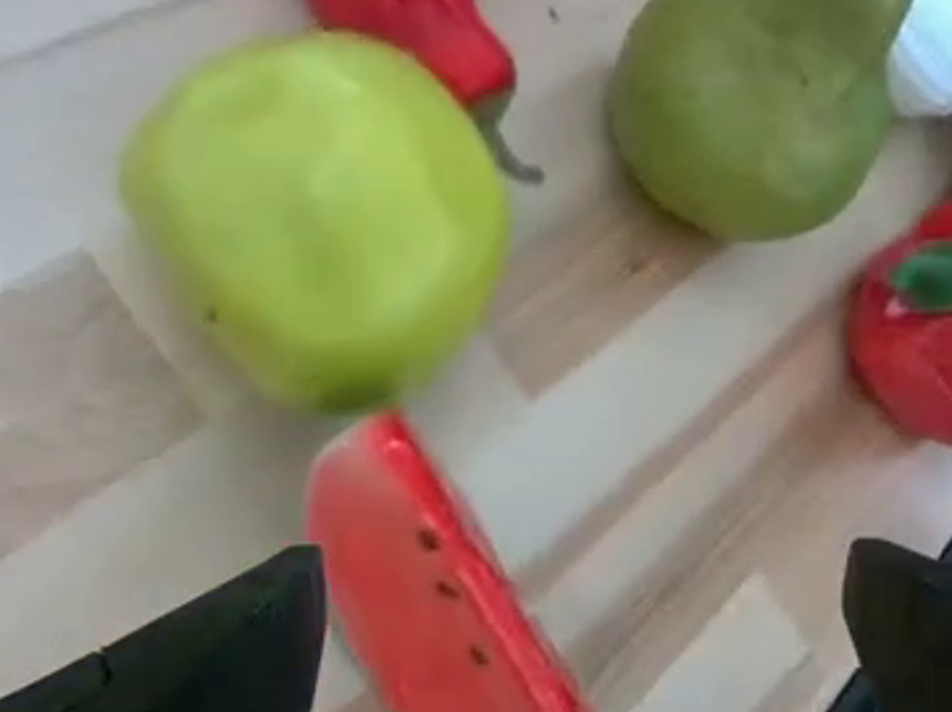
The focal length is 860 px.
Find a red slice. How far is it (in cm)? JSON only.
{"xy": [474, 684], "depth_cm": 16.6}
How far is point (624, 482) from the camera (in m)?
0.252
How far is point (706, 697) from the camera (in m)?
0.257
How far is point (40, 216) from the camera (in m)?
0.184
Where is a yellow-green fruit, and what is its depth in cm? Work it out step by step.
Position in the image: (309, 179)
Edges: (224, 56), (433, 368)
Apparent span = √((433 - 224)² + (368 - 56)²) = 376 px
True span ≈ 6.7 cm
Depth = focal length · true span / apparent span = 860 · 6.7 / 376 = 15.3 cm
